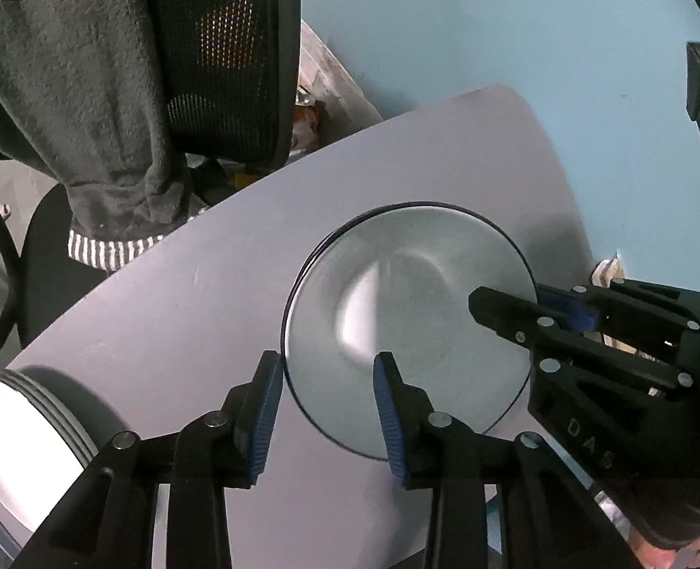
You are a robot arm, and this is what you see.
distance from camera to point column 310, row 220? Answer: 20.0 centimeters.
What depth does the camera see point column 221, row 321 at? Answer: 18.6 centimeters.
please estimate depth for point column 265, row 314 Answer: 19.3 centimeters.
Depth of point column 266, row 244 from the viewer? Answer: 19.3 centimeters.
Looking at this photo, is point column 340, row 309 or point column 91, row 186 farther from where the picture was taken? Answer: Point column 91, row 186.
